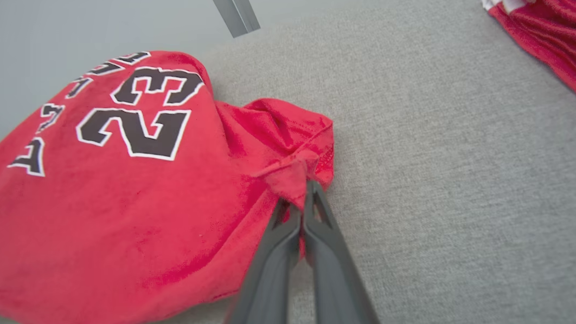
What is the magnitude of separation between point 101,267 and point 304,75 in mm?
203

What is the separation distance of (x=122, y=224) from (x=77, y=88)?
0.14 m

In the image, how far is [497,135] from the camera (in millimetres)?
148

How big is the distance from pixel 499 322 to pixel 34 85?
1084 mm

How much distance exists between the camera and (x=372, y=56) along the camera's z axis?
225mm

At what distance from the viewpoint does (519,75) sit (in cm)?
16.6

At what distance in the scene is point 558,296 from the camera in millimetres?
103

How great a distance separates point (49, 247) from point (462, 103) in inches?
10.47

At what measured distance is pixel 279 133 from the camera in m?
0.18

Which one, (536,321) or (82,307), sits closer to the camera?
(536,321)

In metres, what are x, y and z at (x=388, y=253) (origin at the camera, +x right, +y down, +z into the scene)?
(0.051, 0.046, 0.133)

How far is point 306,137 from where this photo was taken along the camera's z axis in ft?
0.56

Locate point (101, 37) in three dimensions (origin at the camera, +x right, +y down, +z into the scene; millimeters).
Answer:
(-460, -309, 659)

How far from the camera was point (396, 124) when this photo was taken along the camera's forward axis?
0.17 metres

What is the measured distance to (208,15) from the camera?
24.65 inches

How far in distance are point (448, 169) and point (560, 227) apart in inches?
2.12

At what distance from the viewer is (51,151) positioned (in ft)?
0.60

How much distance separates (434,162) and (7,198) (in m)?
0.27

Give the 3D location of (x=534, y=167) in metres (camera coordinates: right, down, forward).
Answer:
(0.127, 0.003, 0.133)

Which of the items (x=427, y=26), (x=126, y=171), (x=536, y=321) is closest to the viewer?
(x=536, y=321)

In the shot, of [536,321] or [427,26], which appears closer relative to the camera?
[536,321]

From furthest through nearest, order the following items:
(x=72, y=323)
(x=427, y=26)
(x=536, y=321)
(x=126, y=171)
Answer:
(x=427, y=26) > (x=126, y=171) > (x=72, y=323) > (x=536, y=321)

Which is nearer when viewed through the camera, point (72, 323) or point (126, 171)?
point (72, 323)
